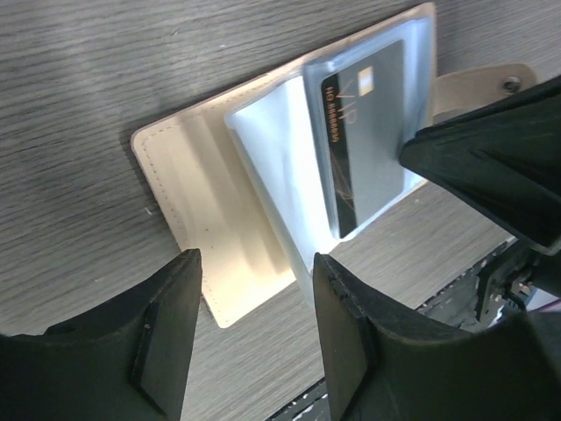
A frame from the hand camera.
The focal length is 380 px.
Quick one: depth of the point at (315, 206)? 18.4 cm
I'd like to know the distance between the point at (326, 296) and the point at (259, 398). 15.3 cm
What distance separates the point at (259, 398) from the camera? 23.4 cm
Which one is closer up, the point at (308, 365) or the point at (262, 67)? the point at (262, 67)
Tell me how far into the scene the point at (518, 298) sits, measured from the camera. 38.4 cm
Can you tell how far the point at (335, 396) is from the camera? 10.4 cm
